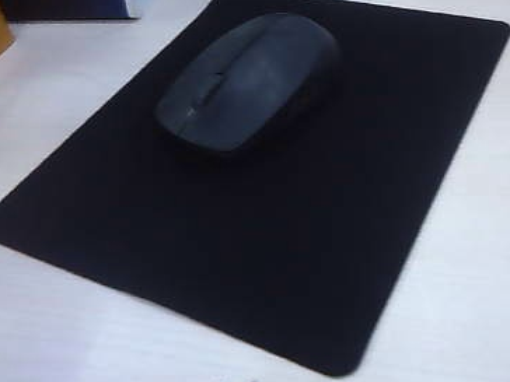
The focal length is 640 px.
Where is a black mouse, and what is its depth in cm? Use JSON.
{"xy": [273, 66], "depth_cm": 29.4}
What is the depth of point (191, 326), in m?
0.233
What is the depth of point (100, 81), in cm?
35.6
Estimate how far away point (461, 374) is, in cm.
20.8
